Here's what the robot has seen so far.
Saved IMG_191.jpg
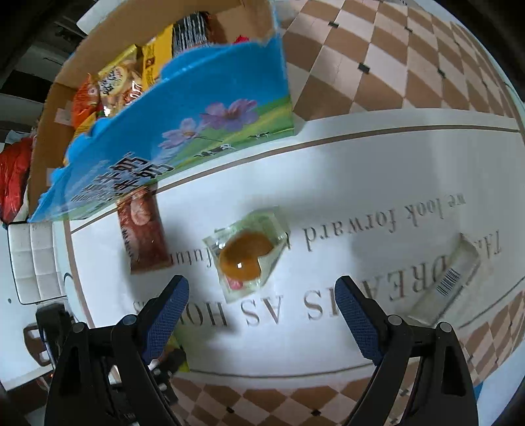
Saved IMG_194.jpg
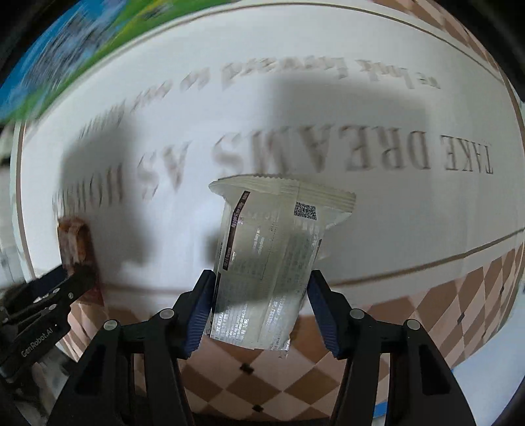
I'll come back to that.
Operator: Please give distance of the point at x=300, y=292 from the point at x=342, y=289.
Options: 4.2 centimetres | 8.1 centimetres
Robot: 4.2 centimetres
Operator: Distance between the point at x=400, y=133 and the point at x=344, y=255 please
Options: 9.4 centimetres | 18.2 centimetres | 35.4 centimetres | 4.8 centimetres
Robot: 9.4 centimetres
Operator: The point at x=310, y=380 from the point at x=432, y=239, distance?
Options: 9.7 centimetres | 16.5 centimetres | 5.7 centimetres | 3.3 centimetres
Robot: 16.5 centimetres
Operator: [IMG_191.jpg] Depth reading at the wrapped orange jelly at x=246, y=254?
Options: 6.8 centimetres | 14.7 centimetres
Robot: 14.7 centimetres
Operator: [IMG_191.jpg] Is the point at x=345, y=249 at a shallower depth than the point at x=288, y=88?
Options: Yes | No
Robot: No
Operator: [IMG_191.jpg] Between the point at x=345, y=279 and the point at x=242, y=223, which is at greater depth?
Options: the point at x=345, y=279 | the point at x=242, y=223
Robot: the point at x=242, y=223
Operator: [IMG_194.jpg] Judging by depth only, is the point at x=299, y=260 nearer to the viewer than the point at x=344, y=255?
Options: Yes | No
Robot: Yes
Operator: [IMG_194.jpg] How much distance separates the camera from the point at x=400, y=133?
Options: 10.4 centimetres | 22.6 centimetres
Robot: 10.4 centimetres
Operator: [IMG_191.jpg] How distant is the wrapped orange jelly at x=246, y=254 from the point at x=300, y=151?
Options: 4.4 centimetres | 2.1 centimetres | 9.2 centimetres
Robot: 9.2 centimetres
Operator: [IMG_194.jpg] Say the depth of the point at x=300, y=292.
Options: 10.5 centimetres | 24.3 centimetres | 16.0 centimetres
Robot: 10.5 centimetres
